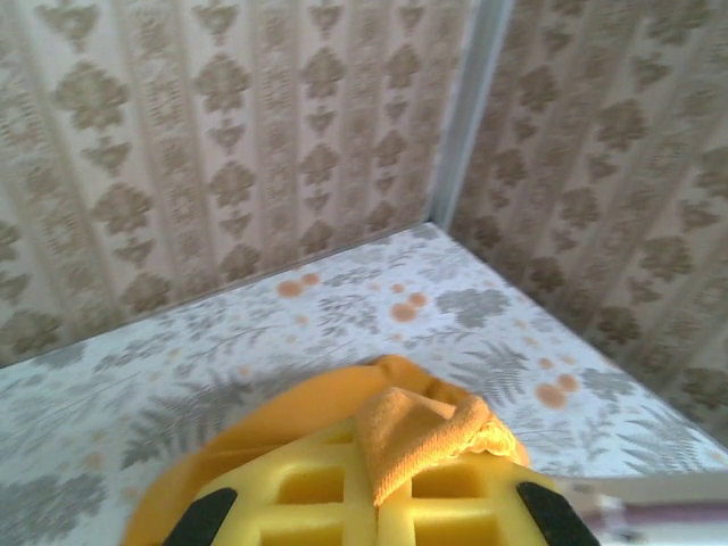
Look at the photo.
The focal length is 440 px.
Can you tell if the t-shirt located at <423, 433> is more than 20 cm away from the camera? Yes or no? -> No.
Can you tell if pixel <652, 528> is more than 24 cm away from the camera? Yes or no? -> No.
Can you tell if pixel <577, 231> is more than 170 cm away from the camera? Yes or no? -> No.
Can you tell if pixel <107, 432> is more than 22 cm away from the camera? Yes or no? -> Yes.
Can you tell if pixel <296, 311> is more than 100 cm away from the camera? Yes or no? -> No.
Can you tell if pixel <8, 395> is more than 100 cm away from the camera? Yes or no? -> No.
